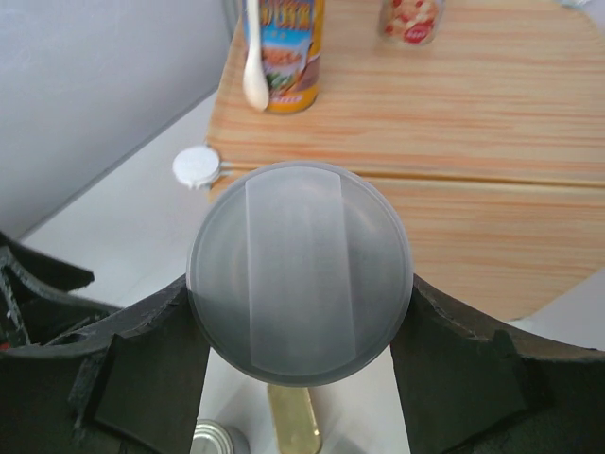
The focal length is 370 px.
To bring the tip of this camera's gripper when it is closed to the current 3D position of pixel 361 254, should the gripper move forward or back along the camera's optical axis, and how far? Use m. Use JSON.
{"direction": "back", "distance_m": 0.038}

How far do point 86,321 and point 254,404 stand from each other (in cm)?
27.9

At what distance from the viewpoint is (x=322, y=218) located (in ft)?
0.372

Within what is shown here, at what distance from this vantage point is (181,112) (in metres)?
0.819

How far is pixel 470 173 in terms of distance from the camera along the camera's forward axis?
11.50 inches

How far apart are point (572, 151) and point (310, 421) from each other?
387mm

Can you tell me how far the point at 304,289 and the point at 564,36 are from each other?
1.554ft

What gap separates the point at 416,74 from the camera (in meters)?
0.366

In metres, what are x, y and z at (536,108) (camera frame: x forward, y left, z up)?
(0.337, -0.213, 0.109)

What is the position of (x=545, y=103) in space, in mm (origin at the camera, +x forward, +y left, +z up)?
(341, -225, 115)

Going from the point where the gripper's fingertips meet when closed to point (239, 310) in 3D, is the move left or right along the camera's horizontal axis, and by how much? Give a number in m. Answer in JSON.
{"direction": "left", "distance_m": 0.018}

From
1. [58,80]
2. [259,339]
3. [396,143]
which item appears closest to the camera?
[259,339]

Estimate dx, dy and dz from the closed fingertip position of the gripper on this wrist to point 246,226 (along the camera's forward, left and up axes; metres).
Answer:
(-0.036, 0.016, 0.017)

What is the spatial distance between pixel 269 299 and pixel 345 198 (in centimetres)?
3.8

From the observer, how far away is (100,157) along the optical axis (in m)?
0.740

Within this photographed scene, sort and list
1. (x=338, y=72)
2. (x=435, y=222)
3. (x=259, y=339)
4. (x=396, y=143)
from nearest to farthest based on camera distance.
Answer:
1. (x=259, y=339)
2. (x=396, y=143)
3. (x=435, y=222)
4. (x=338, y=72)

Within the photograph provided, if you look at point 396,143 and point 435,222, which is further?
point 435,222

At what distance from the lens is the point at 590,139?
1.032 ft

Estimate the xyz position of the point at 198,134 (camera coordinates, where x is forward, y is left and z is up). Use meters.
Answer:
(0.755, 0.218, 0.188)

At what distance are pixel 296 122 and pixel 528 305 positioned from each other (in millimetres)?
393

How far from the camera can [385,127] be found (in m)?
0.321

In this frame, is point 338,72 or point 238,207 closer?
point 238,207

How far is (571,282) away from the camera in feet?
1.379

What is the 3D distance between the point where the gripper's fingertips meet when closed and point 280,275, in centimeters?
3.9

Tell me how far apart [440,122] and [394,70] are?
0.083 meters

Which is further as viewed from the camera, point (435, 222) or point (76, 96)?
point (76, 96)

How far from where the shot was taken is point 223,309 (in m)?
0.110
